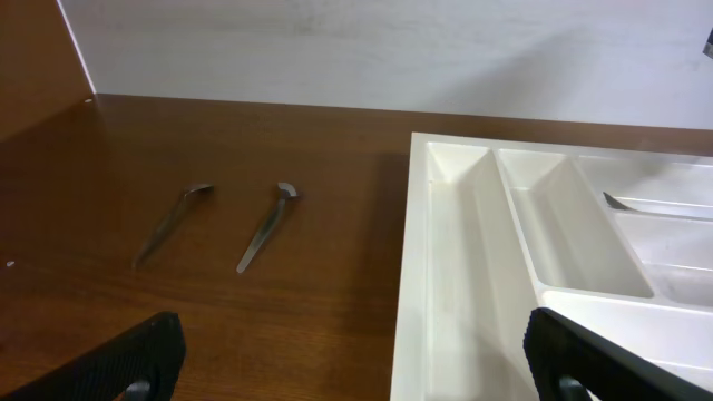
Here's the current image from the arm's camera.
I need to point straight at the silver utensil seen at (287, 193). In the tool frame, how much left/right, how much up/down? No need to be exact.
8 cm to the left and 10 cm down

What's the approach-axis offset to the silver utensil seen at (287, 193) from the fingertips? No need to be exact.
30 cm

